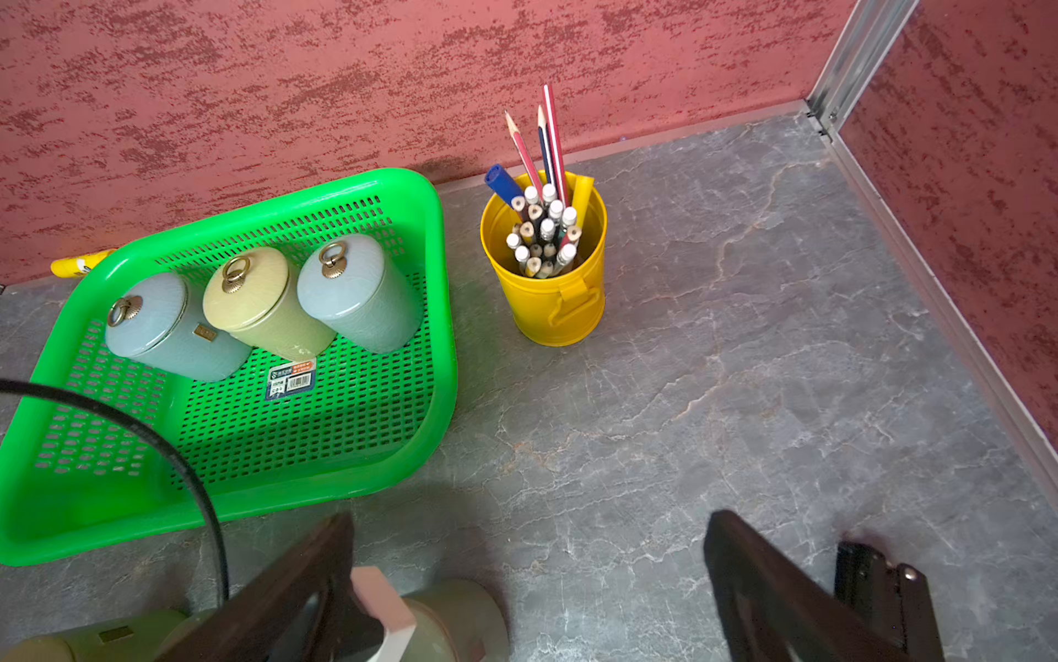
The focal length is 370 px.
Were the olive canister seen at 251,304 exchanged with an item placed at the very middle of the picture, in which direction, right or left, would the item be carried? left
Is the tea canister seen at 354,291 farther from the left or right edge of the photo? right
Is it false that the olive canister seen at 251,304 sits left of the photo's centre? no
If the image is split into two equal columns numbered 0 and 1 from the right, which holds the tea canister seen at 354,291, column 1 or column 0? column 1
